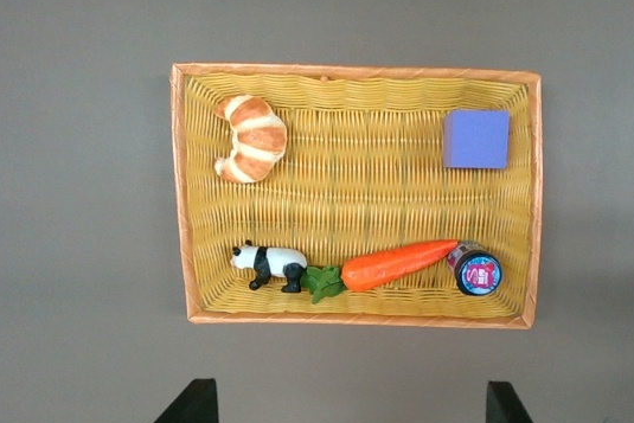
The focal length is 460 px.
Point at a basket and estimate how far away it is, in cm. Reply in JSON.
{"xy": [359, 185], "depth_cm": 55.9}
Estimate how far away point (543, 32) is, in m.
0.545
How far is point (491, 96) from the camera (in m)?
0.516
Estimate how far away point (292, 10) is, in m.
0.538
